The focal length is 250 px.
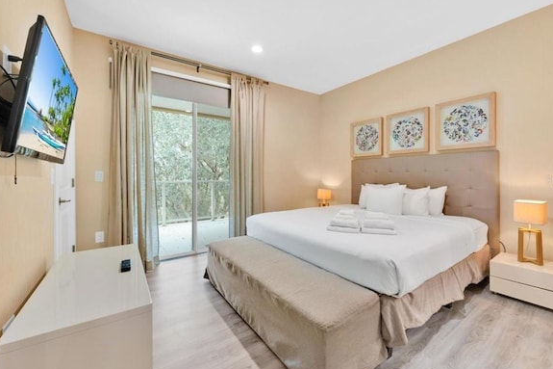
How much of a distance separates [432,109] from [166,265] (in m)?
4.09

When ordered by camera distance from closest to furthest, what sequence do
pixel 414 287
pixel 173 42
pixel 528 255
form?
pixel 414 287 < pixel 528 255 < pixel 173 42

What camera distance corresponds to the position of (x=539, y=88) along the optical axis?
7.76 feet

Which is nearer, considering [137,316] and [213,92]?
[137,316]

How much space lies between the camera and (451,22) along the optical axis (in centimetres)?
255

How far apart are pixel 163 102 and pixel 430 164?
3.73 m

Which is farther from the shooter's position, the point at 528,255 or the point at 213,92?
the point at 213,92

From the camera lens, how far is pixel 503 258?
7.88 ft

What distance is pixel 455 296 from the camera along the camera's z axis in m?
2.08

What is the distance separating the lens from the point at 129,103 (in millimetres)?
3046

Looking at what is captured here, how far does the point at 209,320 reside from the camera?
2.12m

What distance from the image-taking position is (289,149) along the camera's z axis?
4610mm

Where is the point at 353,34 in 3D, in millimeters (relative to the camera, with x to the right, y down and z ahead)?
(897, -1738, 2817)

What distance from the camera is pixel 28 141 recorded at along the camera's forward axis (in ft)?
3.76

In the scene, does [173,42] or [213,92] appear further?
[213,92]

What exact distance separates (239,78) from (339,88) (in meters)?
1.88

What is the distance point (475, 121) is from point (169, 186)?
13.4ft

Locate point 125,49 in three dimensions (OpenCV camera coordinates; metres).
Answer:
(-1.79, -1.61, 3.02)

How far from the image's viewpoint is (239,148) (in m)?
3.89

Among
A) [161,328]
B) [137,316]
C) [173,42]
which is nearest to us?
[137,316]

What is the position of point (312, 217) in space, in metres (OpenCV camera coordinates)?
(0.43, 0.38, 2.93)

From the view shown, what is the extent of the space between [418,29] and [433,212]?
6.94 ft

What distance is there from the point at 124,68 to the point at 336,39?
2.55m
